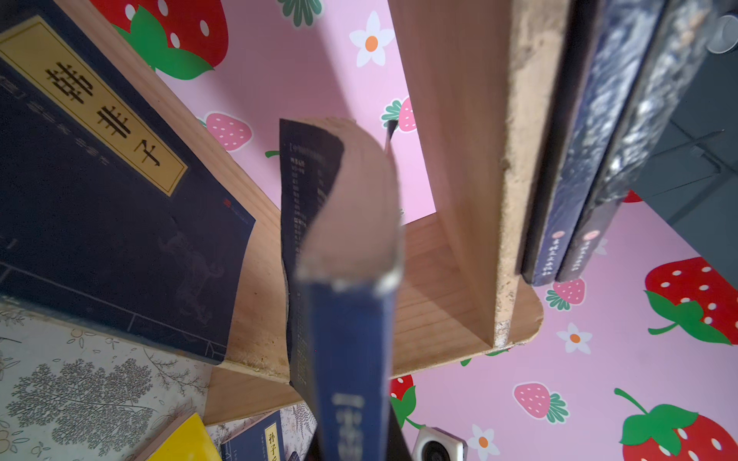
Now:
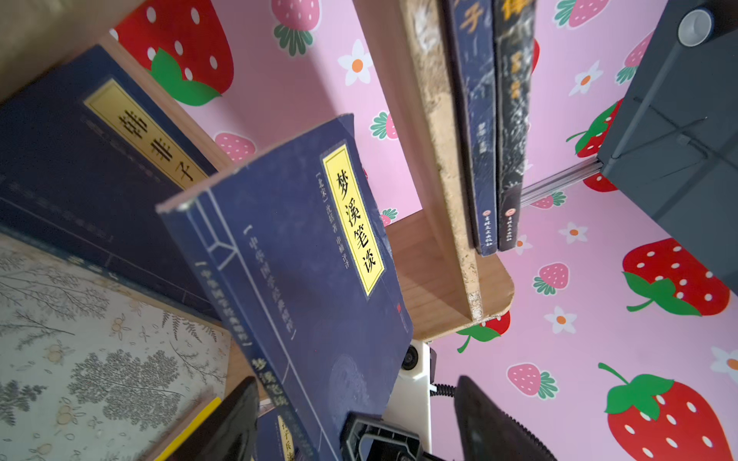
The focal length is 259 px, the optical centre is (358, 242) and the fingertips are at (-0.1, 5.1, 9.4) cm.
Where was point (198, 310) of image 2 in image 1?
[152, 339]
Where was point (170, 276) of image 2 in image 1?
[111, 296]
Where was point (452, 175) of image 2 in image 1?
[522, 179]
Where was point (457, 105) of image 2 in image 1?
[568, 59]
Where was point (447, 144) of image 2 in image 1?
[529, 128]
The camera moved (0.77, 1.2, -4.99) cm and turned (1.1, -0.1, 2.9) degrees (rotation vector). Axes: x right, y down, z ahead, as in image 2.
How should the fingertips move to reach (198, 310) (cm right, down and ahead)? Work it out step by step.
Same point in image 1: (152, 339)
Lens distortion: small
Corrected for the turn = (152, 339) rotated by (-1.1, 0.1, -2.9) degrees = (156, 355)
Parallax in y = 355 - 310 = 45 px
Pixels from centre = 355 - 242 = 113 px
Depth = (focal length * move down - pixels from centre * move ahead) / parallax = (259 * 1.2 - 113 * (-4.99)) / 45 = (310.8 - (-563.87)) / 45 = 874.67 / 45 = 19.4 cm
Right of the camera ~ -12.0 cm
Down from the camera ~ 4.7 cm
From the fingertips = (right, down, depth) - fingertips = (-12.0, 4.7, 19.4) - (-0.1, 5.1, 9.4) = (-11.9, -0.4, 10.0) cm
Between the fingers? no
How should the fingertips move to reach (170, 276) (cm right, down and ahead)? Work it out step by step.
Same point in image 1: (111, 296)
Lens distortion: small
Corrected for the turn = (111, 296) rotated by (-1.1, 0.1, -2.9) degrees = (114, 314)
Parallax in x = 114 - 170 = -56 px
Pixels from centre = 114 - 358 = -244 px
Depth = (focal length * move right - pixels from centre * move ahead) / parallax = (259 * 0.77 - (-244) * (-4.99)) / (-56) = (199.43 - 1217.56) / (-56) = -1018.13 / (-56) = 18.2 cm
Right of the camera ~ -13.2 cm
Down from the camera ~ 2.2 cm
From the fingertips = (right, down, depth) - fingertips = (-13.2, 2.2, 18.2) - (-0.1, 5.1, 9.4) = (-13.1, -2.9, 8.8) cm
Between the fingers? no
